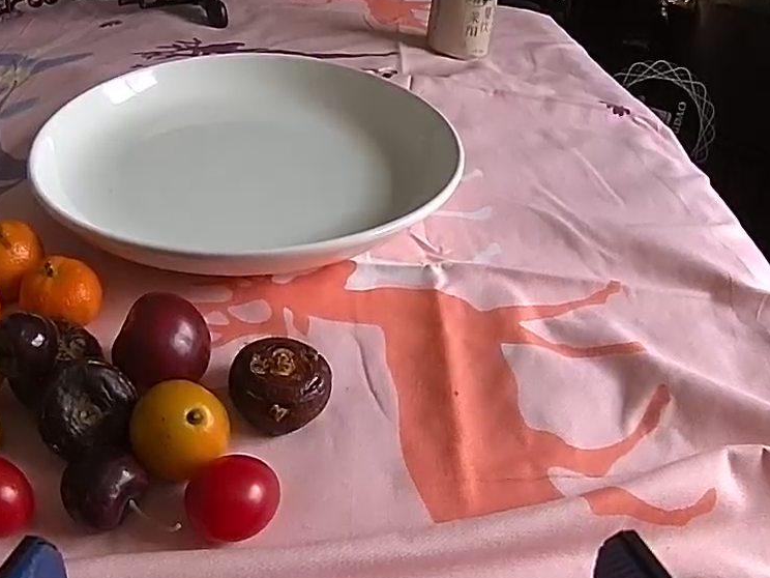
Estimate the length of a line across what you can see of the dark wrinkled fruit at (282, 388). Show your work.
Real span ~ 3.9 cm
Endpoints: (264, 339), (297, 428)
Span in the image = sqrt((297 - 264)**2 + (428 - 339)**2) = 95 px
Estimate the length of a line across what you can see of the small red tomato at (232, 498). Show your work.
Real span ~ 3.2 cm
Endpoints: (184, 498), (279, 498)
Span in the image = 279 - 184 = 95 px
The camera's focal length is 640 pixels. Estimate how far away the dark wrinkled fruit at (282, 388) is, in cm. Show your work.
Distance from the camera = focal length * real span / span in the image = 640 * 3.9 / 95 = 26.3 cm
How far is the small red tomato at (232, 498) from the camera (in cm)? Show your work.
Distance from the camera = focal length * real span / span in the image = 640 * 3.2 / 95 = 21.6 cm
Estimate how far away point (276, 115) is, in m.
0.428
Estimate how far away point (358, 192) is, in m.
0.364
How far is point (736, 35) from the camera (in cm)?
107.5
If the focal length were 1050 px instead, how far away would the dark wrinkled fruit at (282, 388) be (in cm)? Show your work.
Distance from the camera = focal length * real span / span in the image = 1050 * 3.9 / 95 = 43.1 cm
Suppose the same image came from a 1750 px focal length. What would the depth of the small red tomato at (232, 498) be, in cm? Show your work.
Distance from the camera = focal length * real span / span in the image = 1750 * 3.2 / 95 = 58.9 cm
